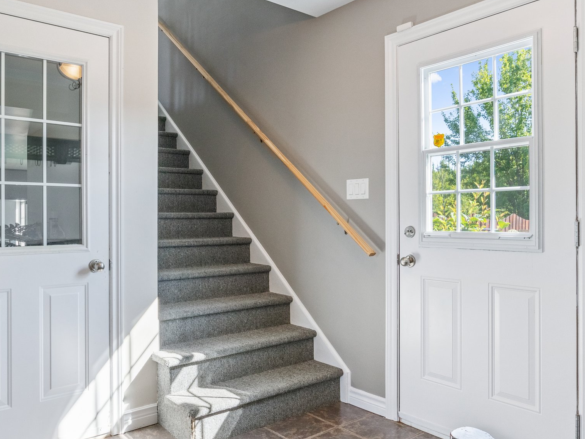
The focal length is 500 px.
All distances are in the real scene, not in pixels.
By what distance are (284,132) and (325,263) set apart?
947 millimetres

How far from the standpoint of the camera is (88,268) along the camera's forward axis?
2.37 meters

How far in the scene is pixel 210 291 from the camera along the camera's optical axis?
3.20 metres

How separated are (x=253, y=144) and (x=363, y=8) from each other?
1.22 m

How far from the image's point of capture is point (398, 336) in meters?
2.77

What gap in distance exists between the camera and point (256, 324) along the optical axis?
10.4 ft

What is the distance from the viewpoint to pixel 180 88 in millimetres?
4562

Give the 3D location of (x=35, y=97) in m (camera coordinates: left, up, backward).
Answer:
(1.20, 0.57, -2.23)

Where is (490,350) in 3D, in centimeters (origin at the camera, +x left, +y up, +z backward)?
(-91, -61, -242)

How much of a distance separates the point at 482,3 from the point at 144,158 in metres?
1.78

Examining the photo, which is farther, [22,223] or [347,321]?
[347,321]

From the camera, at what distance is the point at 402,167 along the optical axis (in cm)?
272

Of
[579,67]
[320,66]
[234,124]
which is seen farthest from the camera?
[234,124]

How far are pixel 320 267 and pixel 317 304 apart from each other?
23cm

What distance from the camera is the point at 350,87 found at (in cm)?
298

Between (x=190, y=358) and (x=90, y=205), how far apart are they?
3.06ft

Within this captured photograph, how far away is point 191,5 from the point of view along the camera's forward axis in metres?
4.45

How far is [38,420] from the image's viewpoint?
7.24 feet

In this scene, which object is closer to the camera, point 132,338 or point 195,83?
point 132,338

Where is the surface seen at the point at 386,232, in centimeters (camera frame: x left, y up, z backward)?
(-51, -7, -281)

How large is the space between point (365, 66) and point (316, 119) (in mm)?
459

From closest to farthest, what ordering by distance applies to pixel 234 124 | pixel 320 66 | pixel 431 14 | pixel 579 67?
pixel 579 67, pixel 431 14, pixel 320 66, pixel 234 124
